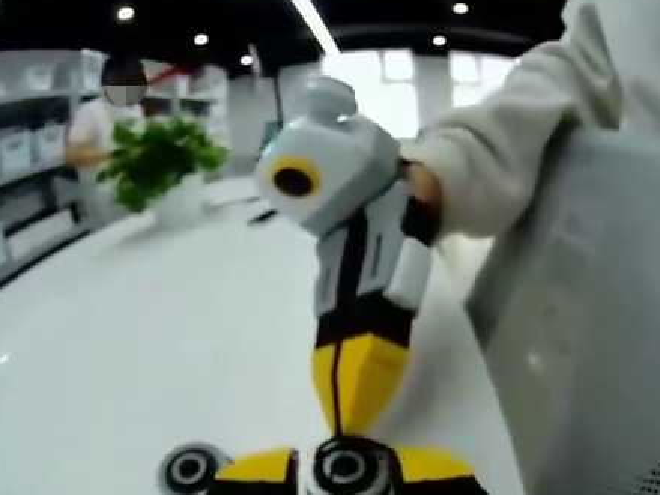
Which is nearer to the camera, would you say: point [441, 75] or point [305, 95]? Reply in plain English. Looks like point [305, 95].
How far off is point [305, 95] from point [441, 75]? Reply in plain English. About 533.1 centimetres, straight-line.
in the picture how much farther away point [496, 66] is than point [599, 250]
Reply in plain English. Something like 401.4 centimetres.
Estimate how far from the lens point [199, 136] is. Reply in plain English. 74.2 centimetres, roughly.
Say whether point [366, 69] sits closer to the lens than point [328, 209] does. No
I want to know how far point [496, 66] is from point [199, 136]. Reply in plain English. Around 536.5 centimetres, point to point.
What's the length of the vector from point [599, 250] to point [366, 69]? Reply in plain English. The distance is about 524.1 centimetres.
